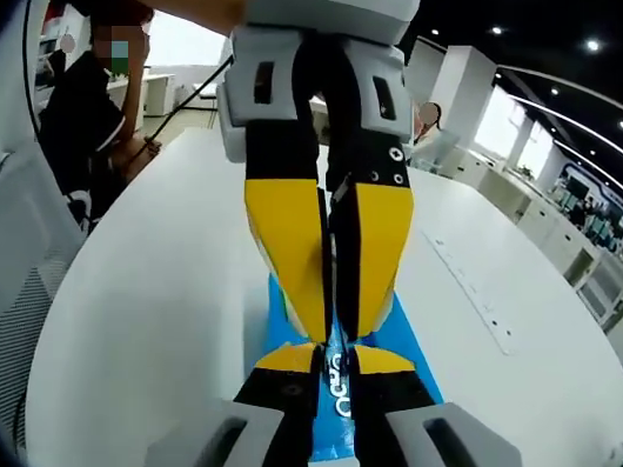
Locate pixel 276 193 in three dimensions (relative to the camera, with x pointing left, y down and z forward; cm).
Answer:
(1.0, -1.1, 6.9)

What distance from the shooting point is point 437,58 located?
346.6 centimetres

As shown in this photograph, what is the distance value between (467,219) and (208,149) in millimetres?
721

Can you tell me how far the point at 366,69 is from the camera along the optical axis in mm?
90

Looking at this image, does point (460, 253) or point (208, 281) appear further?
point (460, 253)

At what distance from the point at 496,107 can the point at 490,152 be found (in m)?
1.036

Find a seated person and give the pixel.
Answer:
(87, 109)

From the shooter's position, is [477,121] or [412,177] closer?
[412,177]

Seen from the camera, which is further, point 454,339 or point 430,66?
point 430,66

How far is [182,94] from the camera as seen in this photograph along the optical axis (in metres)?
3.545

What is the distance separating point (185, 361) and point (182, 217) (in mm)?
218

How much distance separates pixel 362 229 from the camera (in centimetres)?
7.3

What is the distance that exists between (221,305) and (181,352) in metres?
0.068

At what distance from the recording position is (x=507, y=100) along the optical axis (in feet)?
11.684

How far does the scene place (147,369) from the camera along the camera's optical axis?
15.6 cm

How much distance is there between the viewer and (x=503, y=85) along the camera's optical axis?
134.67 inches

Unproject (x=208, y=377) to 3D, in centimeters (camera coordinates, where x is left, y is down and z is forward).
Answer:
(9.0, 12.0, 17.3)

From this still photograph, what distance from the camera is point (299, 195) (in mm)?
70

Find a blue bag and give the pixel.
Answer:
(337, 387)

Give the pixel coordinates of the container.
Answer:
(333, 426)
